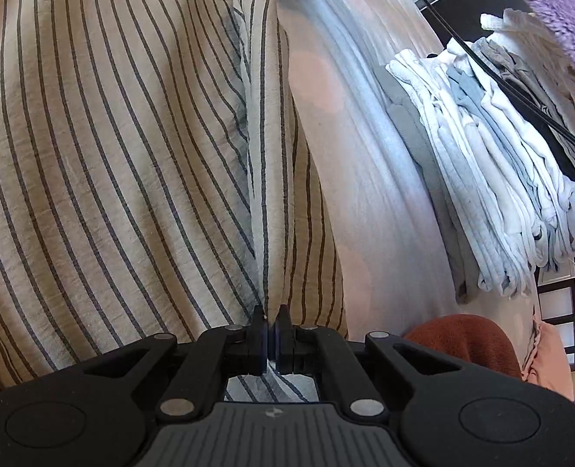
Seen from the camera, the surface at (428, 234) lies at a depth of 0.306m.
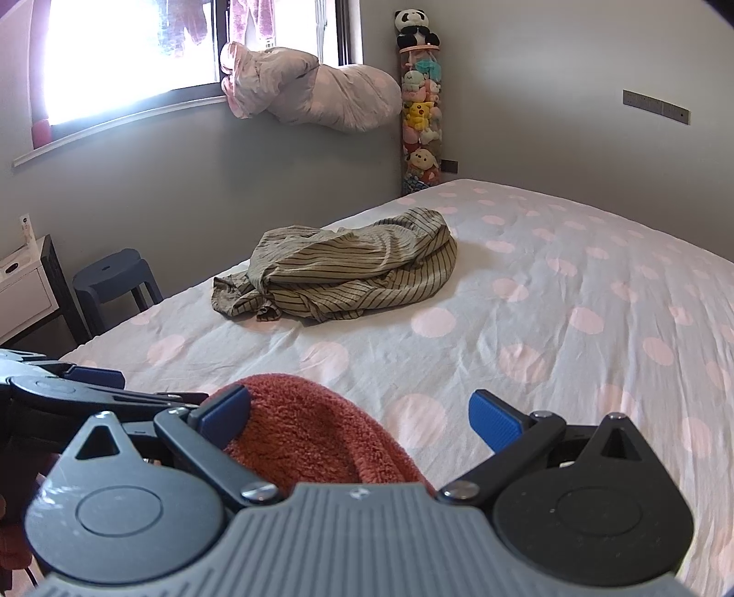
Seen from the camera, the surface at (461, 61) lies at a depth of 1.723m.
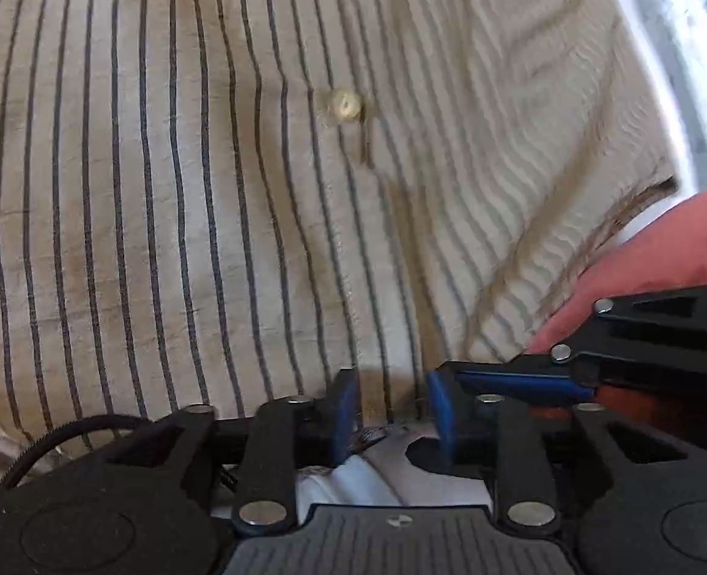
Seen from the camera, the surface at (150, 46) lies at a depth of 0.159m.
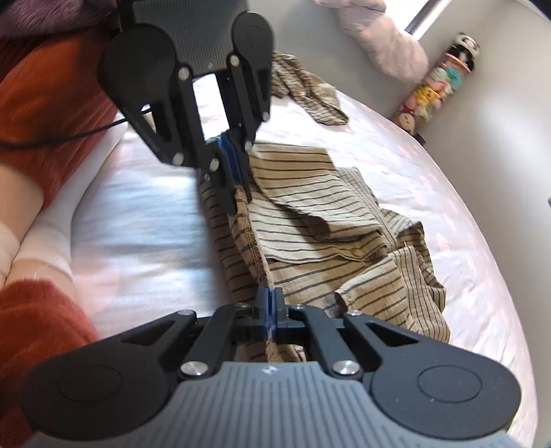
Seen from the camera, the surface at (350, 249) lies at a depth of 0.274m.
